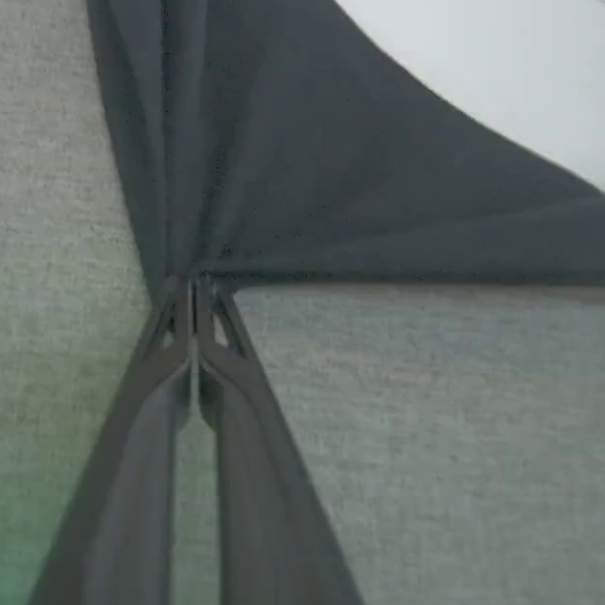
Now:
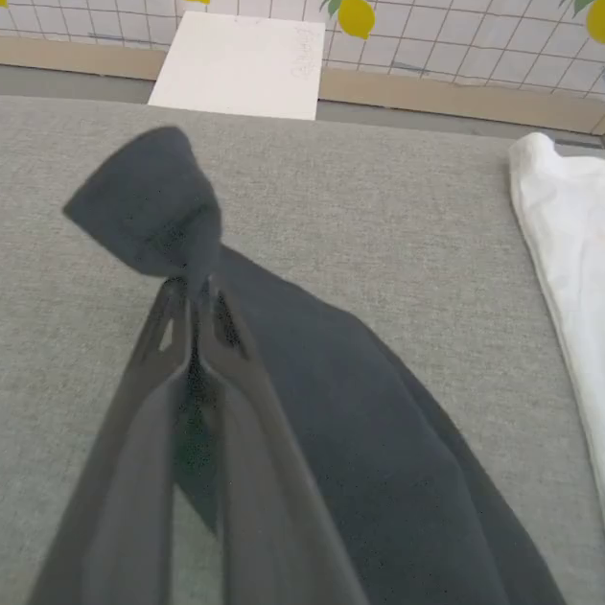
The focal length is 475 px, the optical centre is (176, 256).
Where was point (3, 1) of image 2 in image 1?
out of view
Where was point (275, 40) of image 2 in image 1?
out of view
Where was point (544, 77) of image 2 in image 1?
out of view
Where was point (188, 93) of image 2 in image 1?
out of view
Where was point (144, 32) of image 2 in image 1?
out of view
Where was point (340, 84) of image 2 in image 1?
out of view
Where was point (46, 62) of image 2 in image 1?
out of view
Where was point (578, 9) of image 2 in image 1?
out of view
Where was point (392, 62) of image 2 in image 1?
out of view
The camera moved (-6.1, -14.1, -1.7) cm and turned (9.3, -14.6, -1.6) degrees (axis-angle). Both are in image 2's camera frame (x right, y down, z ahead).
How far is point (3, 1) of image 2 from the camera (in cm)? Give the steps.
Match in image 1: out of view, so can't triangulate
Estimated depth ~ 76.7 cm
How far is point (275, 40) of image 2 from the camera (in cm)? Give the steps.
Match in image 1: out of view, so can't triangulate
Estimated depth ~ 66.5 cm
